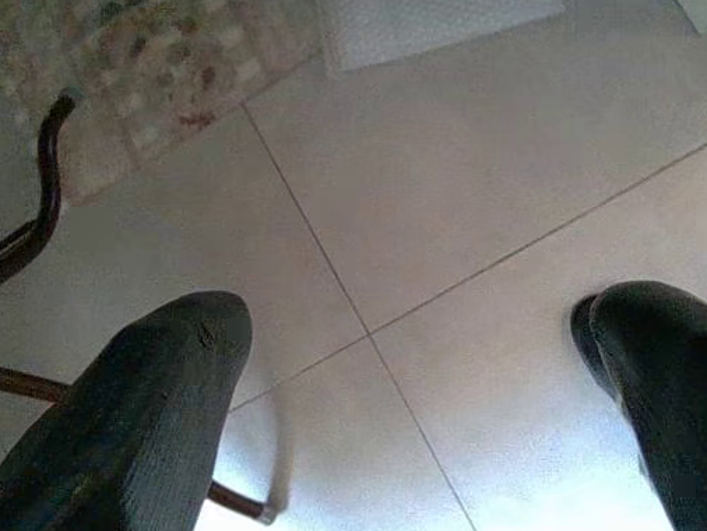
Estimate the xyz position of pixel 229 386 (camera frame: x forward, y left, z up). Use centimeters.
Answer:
(9.3, 2.0, -1.9)

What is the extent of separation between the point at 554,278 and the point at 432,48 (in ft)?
0.923

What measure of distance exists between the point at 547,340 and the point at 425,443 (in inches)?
6.81

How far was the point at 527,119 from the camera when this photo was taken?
0.594m

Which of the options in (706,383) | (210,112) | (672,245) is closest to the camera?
(706,383)

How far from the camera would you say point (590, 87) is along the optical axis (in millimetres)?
578

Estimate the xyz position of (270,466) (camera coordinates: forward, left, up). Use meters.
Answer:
(0.662, 0.096, -0.232)

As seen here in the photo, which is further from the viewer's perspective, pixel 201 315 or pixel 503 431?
pixel 503 431

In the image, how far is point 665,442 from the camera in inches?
3.04

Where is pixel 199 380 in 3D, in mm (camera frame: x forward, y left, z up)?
(77, 21, -15)

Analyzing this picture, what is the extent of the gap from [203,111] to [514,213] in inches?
15.16

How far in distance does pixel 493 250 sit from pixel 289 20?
1.155 ft

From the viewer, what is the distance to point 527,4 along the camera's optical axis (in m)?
0.593

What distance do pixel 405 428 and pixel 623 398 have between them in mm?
556

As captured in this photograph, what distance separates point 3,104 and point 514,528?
0.821 m

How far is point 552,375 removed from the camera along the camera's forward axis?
582 millimetres

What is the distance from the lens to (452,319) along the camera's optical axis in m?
0.613

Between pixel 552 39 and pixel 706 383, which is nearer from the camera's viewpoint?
pixel 706 383

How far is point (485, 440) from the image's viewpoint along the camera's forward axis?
0.599 m

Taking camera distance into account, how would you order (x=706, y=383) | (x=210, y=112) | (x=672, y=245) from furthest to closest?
1. (x=210, y=112)
2. (x=672, y=245)
3. (x=706, y=383)

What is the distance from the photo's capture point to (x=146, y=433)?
0.206 feet

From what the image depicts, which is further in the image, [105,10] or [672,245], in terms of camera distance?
[105,10]

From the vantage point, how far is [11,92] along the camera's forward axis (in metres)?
0.773
